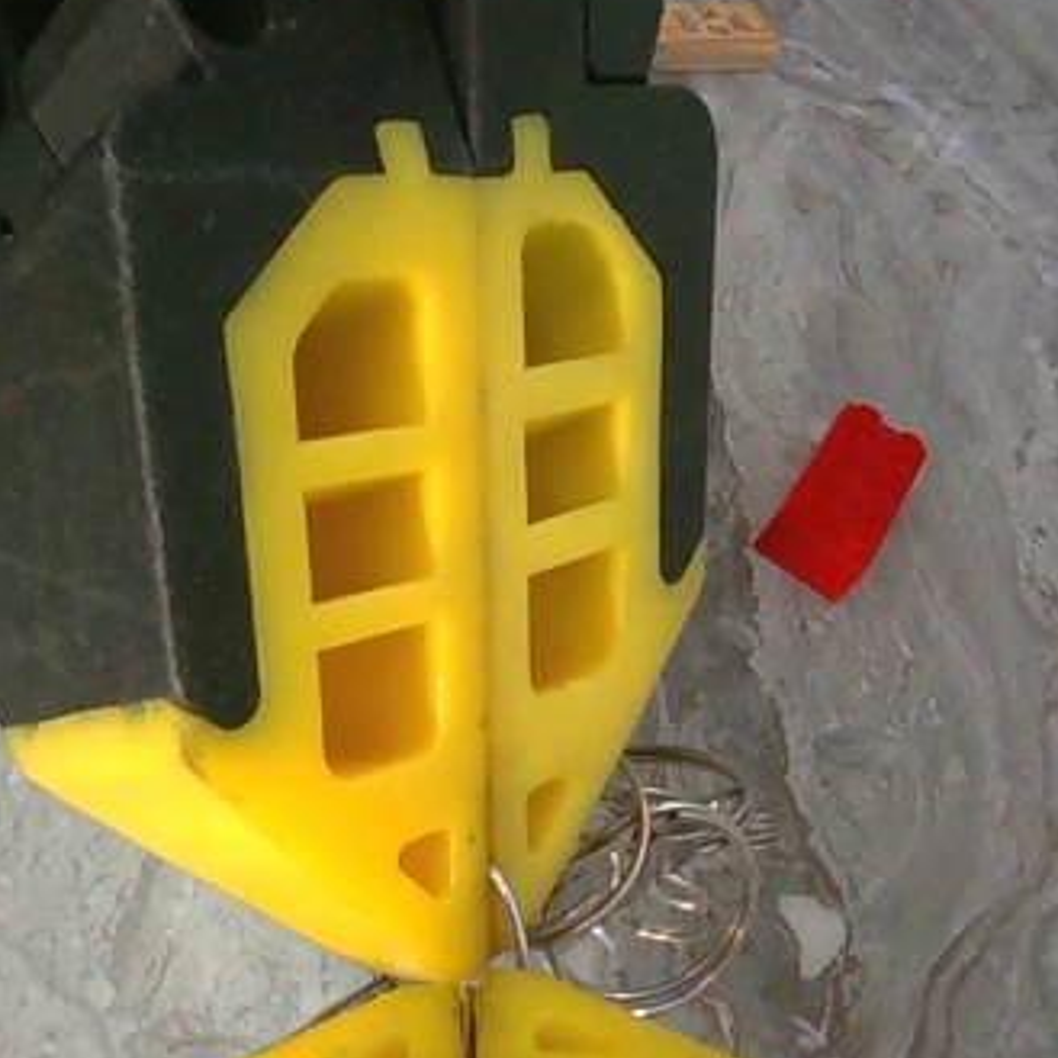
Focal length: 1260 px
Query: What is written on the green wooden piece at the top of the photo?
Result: The wooden piece at the top is light brown rather than green, and its dark markings aren't clear enough to read.
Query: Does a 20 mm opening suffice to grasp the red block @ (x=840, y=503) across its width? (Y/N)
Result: N
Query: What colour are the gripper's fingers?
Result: Bright yellow
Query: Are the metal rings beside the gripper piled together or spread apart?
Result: The metal rings are piled together in a tangled heap.
